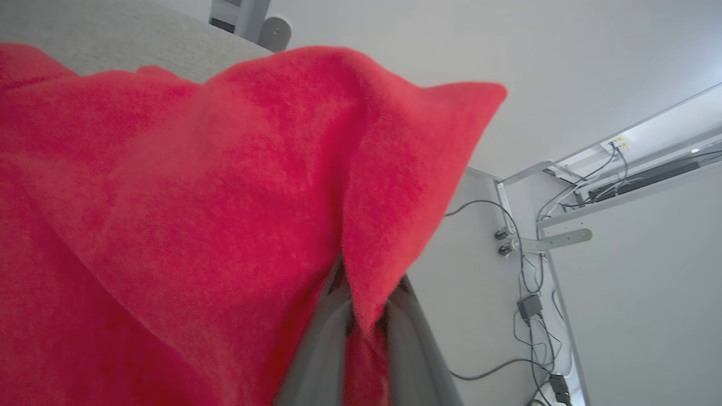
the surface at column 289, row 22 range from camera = 0.428 m
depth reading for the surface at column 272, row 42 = 0.445 m
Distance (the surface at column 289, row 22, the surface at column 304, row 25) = 0.023 m
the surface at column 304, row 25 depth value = 0.436 m
